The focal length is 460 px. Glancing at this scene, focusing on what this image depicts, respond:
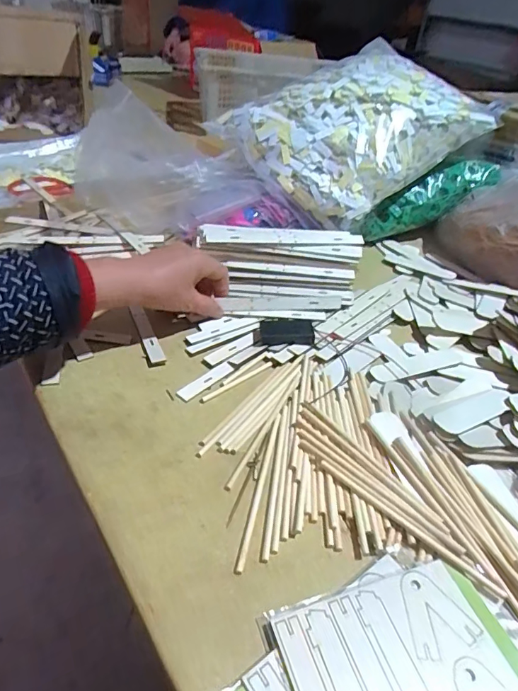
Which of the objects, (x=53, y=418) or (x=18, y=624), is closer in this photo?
(x=53, y=418)

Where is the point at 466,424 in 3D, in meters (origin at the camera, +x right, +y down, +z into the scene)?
(0.186, 0.071, 0.415)

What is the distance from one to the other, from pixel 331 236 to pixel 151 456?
1.170 feet

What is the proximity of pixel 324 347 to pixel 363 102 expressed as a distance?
1.186ft

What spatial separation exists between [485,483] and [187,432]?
0.827 feet

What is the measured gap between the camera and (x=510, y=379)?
47.5 cm

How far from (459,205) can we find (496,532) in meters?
0.529

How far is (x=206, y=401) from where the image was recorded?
0.435 m

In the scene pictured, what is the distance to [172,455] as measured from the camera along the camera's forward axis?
383 mm

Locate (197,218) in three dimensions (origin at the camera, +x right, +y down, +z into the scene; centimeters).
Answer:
(-8.4, -17.1, 62.6)

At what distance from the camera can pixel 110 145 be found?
0.578 metres

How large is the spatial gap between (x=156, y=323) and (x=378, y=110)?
41.8 centimetres

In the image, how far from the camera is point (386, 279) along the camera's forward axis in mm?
651

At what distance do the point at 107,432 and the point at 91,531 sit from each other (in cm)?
77.2

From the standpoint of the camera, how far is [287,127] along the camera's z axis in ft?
2.055

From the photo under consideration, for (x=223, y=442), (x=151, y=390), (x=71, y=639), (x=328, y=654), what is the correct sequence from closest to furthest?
(x=328, y=654) → (x=223, y=442) → (x=151, y=390) → (x=71, y=639)

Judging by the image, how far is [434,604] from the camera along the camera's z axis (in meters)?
0.302

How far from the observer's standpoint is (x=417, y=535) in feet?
1.113

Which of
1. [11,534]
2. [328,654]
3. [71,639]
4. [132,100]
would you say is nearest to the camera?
[328,654]

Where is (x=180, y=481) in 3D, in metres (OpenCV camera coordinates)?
(-0.062, 0.107, 0.366)

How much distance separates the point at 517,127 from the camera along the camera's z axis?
811 mm

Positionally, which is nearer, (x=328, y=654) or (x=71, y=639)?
(x=328, y=654)

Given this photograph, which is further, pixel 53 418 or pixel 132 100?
pixel 132 100
